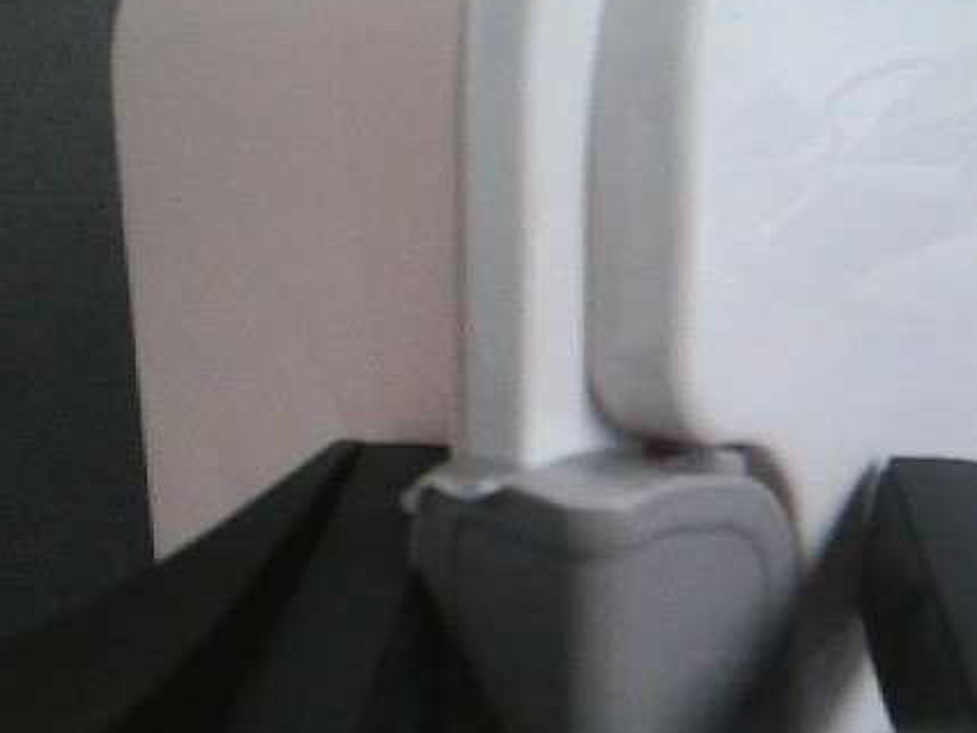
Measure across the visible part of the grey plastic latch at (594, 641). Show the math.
Physical size: about 2.9 cm
Endpoints: (485, 700), (793, 536)
Apparent size = sqrt((793 - 485)^2 + (700 - 536)^2) = 349 px
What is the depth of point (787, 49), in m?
0.09
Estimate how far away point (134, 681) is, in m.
0.07
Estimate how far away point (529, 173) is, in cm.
8.6
